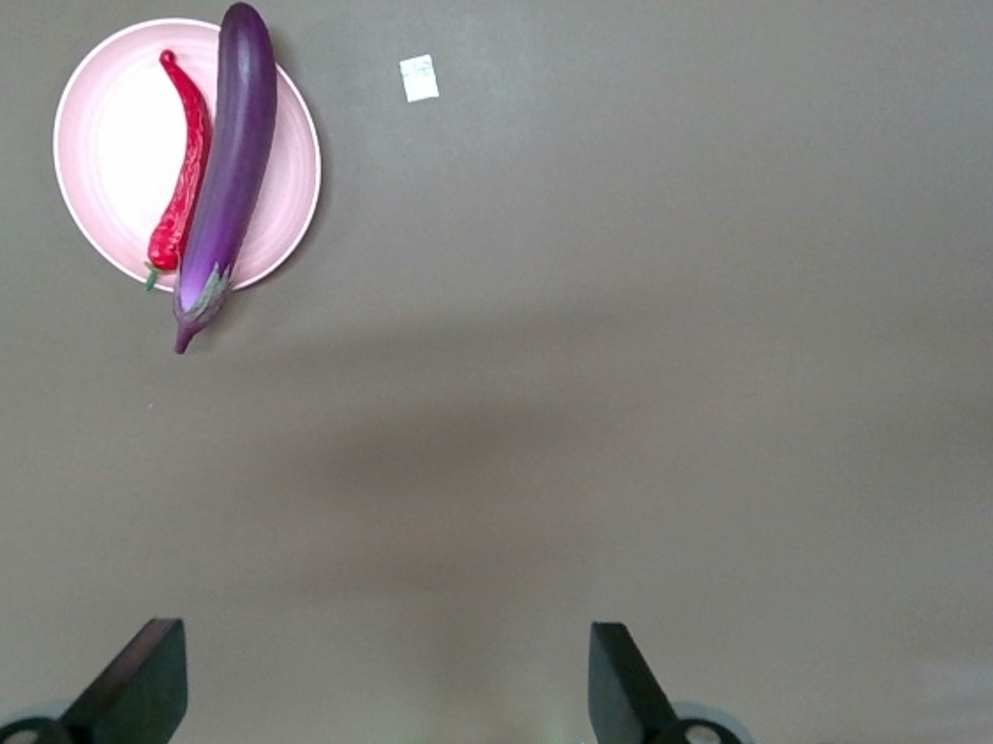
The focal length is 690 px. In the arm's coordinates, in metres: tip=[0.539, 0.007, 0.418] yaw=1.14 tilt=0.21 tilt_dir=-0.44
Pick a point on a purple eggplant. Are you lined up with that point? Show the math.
Purple eggplant: at (246, 60)
Going straight down, the gripper lands at: (421, 303)
Error right in the image ~ -0.112 m
Error up in the image ~ 0.180 m
Image right, in the arm's axes = (cos(yaw), sin(yaw)) = (cos(1.14), sin(1.14)) = (0.418, 0.909)
Image up, in the arm's axes = (-sin(yaw), cos(yaw)) = (-0.909, 0.418)
Move = error right * image right + error up * image up = -0.112 * (0.418, 0.909) + 0.180 * (-0.909, 0.418) = (-0.210, -0.027) m
Goal = tip + move = (0.539, 0.007) + (-0.210, -0.027) = (0.329, -0.020) m
Length of the move = sqrt((-0.210)**2 + (-0.027)**2) = 0.212 m
Lined up (within 0.02 m)? 0.212 >= 0.02, so no
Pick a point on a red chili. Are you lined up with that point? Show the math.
Red chili: at (168, 238)
Going straight down, the gripper lands at: (421, 303)
Error right in the image ~ -0.187 m
Error up in the image ~ 0.060 m
Image right, in the arm's axes = (cos(yaw), sin(yaw)) = (cos(1.14), sin(1.14)) = (0.418, 0.909)
Image up, in the arm's axes = (-sin(yaw), cos(yaw)) = (-0.909, 0.418)
Move = error right * image right + error up * image up = -0.187 * (0.418, 0.909) + 0.060 * (-0.909, 0.418) = (-0.133, -0.145) m
Goal = tip + move = (0.539, 0.007) + (-0.133, -0.145) = (0.406, -0.138) m
Length of the move = sqrt((-0.133)**2 + (-0.145)**2) = 0.197 m
Lined up (within 0.02 m)? 0.197 >= 0.02, so no
